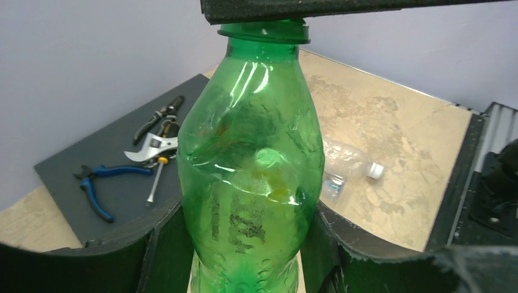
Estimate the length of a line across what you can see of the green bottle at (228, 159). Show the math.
True size: about 5.7 cm
Edges: (177, 163), (323, 154)
Apparent size = sqrt((323 - 177)^2 + (163 - 154)^2) = 146 px
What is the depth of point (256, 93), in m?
0.088
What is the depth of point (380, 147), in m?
0.619
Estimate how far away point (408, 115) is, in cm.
68.4
